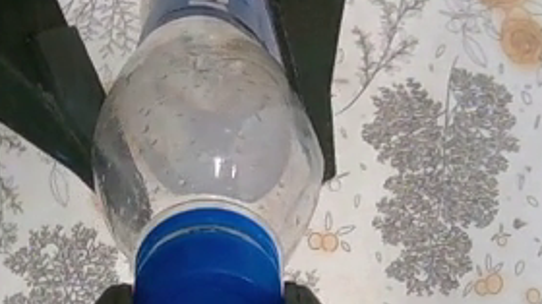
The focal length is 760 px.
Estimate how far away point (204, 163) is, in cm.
17.1
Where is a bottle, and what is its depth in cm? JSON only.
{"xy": [208, 155], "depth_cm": 17.2}
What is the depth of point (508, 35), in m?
0.439
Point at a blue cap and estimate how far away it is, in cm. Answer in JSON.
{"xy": [208, 287], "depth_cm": 14.1}
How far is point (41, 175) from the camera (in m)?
0.406
